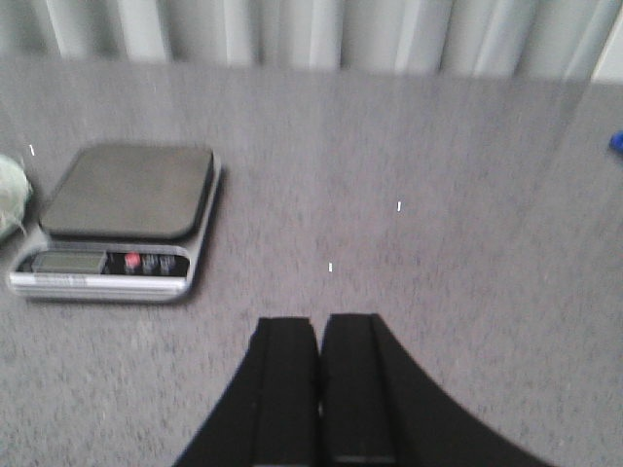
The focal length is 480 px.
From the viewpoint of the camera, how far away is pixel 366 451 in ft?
0.236

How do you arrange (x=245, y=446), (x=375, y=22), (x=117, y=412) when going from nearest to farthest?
(x=245, y=446), (x=117, y=412), (x=375, y=22)

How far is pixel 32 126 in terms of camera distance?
1.934 ft

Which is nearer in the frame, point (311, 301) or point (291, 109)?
point (311, 301)

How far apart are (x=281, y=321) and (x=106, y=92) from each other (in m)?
0.648

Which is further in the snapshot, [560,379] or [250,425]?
[560,379]

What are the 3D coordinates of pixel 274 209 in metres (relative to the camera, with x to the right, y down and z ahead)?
(-0.036, -0.013, 0.498)

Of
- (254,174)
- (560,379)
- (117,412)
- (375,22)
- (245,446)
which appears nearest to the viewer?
(245,446)

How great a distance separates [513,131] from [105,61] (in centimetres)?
60.2

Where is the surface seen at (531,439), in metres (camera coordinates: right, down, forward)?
(0.154, 0.150, 0.334)

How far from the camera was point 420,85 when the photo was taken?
2.375 feet

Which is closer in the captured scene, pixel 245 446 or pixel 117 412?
pixel 245 446

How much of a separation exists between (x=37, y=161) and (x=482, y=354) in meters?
0.497

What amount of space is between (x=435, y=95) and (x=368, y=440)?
686 mm

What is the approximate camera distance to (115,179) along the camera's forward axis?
466 millimetres

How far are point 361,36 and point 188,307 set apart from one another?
1.732 ft

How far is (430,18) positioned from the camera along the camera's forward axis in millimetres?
716

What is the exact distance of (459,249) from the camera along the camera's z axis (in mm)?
467

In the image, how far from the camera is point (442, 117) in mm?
655

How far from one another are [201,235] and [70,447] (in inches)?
7.46

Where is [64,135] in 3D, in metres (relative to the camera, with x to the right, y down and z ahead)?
(-0.292, -0.104, 0.579)

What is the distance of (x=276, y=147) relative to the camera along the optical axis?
1.912 feet

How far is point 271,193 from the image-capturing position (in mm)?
518
